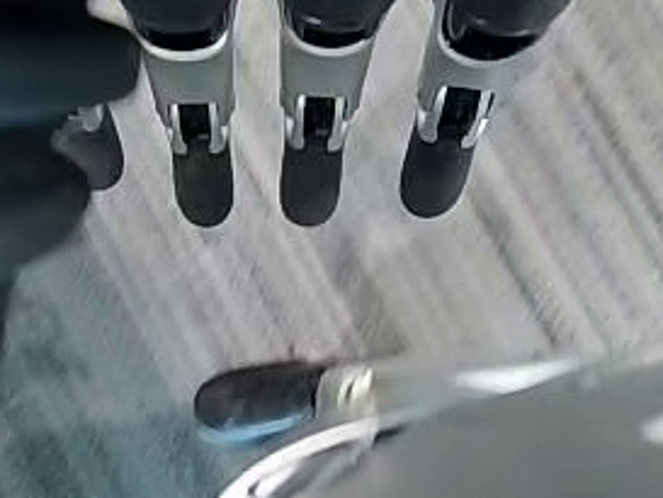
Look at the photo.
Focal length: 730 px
**Question:** Looking at this photo, is the spot at pixel <423, 120> or the spot at pixel <414, 334> farther from where the picture was taken? Tell me briefly.
**Answer:** Probably the spot at pixel <414, 334>.

**Question:** which is nearer, the spot at pixel <297, 88> or the spot at pixel <202, 8>
Answer in a sentence.
**Answer:** It looks like the spot at pixel <202, 8> is nearer.

**Question:** Camera-to-spot at pixel <195, 365> range (cm)? Answer in a sentence.
**Answer:** It's roughly 62.3 cm from the lens.

